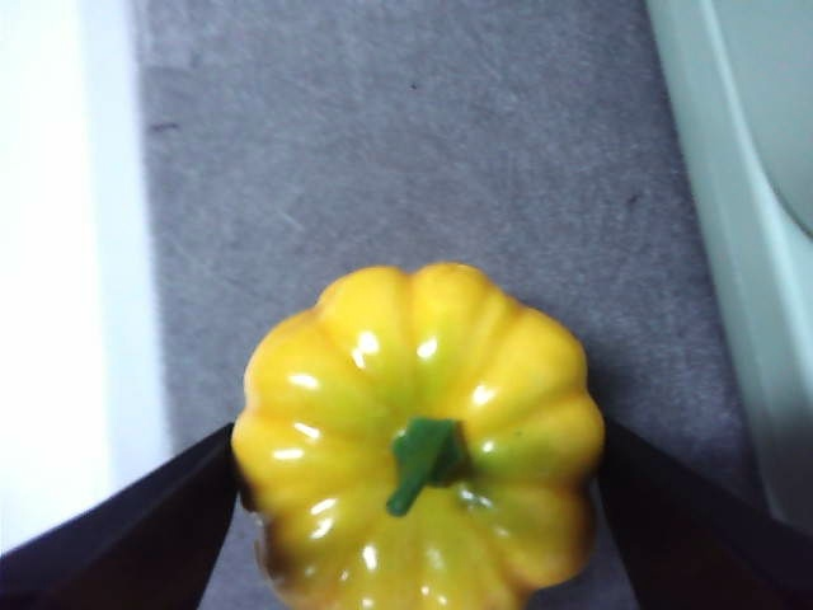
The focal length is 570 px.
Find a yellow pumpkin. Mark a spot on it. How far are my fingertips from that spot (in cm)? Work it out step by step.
Where the fingertips would meet: at (421, 441), depth ≈ 12.3 cm
Yellow pumpkin: at (419, 433), depth ≈ 9.5 cm
Forward = object depth − fingertip depth = 9.5 − 12.3 = -2.8 cm
Right of the fingertips ≈ 0.0 cm
Down from the fingertips ≈ -0.8 cm
Distance = √(forward² + right² + down²) = √((-2.8)² + 0.0² + (-0.8)²) = 2.9 cm
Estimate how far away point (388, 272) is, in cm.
11.0
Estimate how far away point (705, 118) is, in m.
0.12
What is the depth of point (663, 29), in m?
0.14
